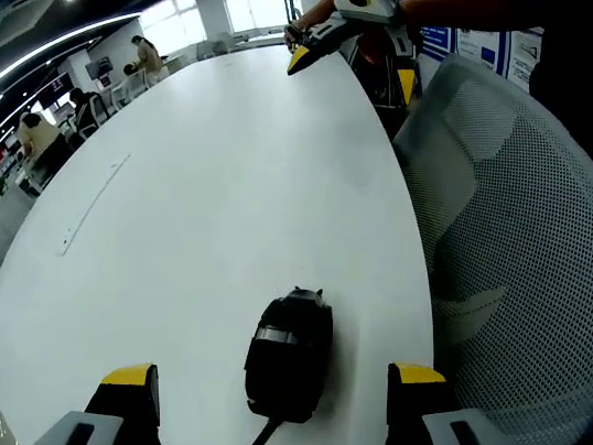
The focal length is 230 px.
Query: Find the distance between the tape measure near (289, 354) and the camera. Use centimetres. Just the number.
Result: 10.7
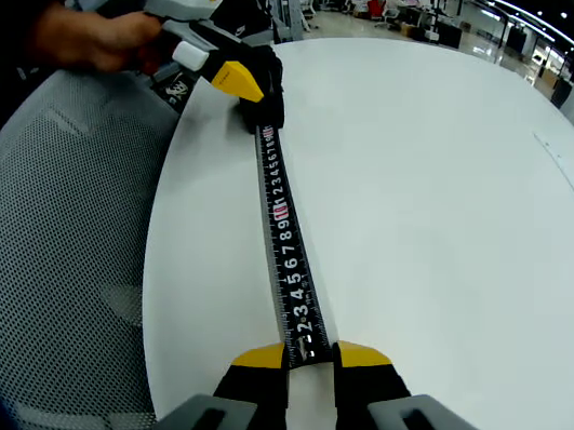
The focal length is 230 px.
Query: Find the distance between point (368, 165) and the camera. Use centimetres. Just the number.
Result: 18.9
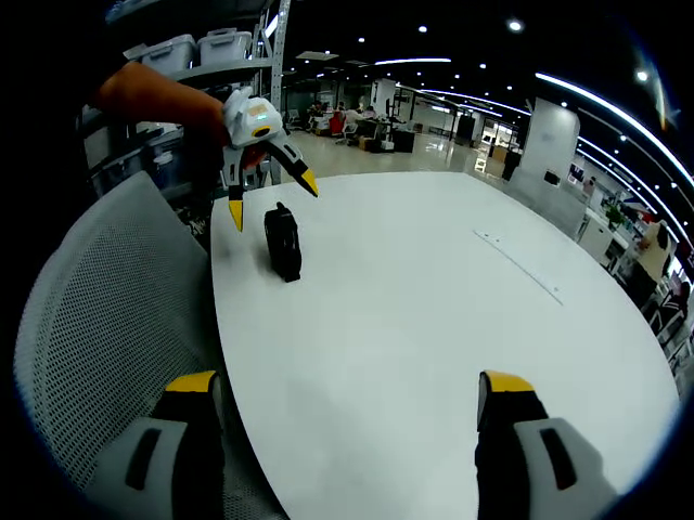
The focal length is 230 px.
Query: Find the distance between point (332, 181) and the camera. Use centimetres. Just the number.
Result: 68.8
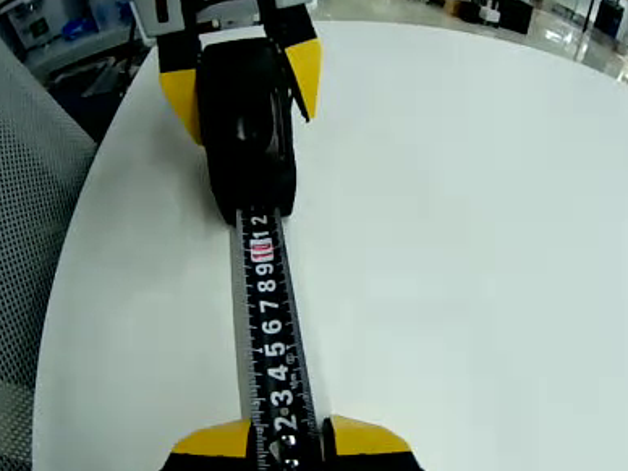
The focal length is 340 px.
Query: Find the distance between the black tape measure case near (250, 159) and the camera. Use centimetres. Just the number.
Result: 15.8
